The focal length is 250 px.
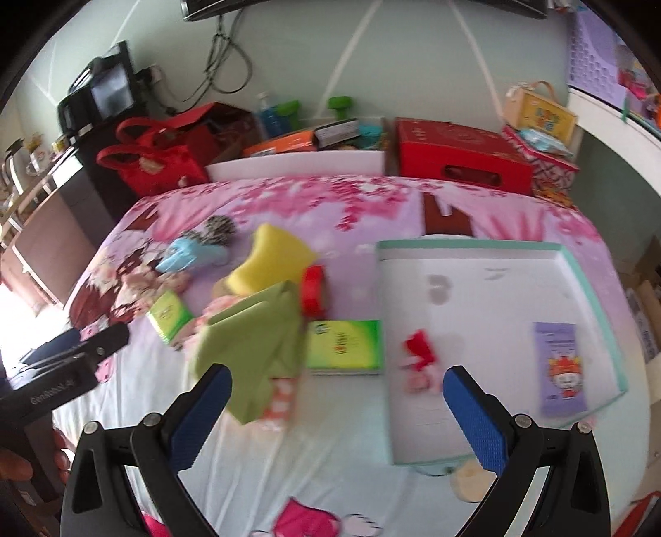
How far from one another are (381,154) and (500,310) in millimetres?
359

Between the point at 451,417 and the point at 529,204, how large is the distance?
1.380 ft

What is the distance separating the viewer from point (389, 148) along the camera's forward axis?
55.7cm

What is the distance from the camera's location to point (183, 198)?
472 millimetres

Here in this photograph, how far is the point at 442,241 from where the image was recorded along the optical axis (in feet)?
0.919

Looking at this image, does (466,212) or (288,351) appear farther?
(466,212)

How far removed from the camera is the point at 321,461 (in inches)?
6.89

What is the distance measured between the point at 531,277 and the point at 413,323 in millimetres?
186

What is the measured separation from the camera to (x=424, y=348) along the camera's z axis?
207 mm

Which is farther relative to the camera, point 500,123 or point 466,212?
point 500,123

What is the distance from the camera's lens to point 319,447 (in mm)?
182

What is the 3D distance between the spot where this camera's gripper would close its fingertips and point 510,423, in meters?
0.089

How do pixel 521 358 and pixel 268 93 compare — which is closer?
pixel 521 358

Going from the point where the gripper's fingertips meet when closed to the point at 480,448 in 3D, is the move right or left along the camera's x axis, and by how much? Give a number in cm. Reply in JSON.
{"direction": "right", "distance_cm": 5.0}

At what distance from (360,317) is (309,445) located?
135mm

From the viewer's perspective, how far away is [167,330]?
240 millimetres

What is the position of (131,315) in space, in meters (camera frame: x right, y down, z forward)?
(-0.298, 0.035, 0.284)

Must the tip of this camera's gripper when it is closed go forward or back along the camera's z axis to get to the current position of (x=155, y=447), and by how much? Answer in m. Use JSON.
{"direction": "back", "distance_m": 0.081}

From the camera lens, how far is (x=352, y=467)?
170mm

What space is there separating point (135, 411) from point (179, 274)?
0.608 feet

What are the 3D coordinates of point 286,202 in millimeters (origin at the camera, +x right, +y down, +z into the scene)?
(-81, -150, 404)

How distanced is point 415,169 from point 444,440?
1.638 feet

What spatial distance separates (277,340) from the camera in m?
0.211

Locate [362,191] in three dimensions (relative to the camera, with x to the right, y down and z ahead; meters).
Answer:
(0.047, -0.170, 0.404)

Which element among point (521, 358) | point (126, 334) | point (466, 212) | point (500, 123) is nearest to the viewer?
point (126, 334)

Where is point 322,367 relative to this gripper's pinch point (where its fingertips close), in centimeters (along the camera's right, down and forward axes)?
(-1.2, 2.7, 7.9)

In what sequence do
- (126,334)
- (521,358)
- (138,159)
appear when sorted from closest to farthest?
(126,334), (521,358), (138,159)
